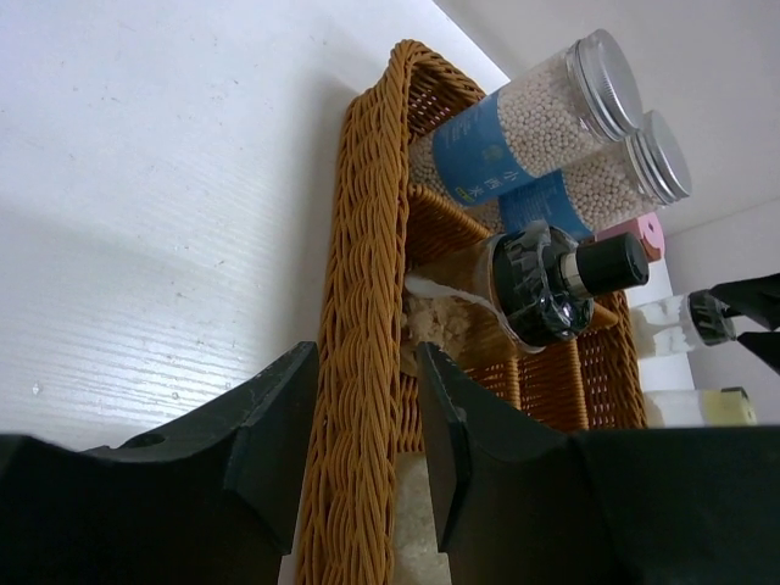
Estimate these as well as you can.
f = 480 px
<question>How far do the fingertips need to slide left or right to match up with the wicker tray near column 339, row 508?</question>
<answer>left by 1.3 centimeters</answer>
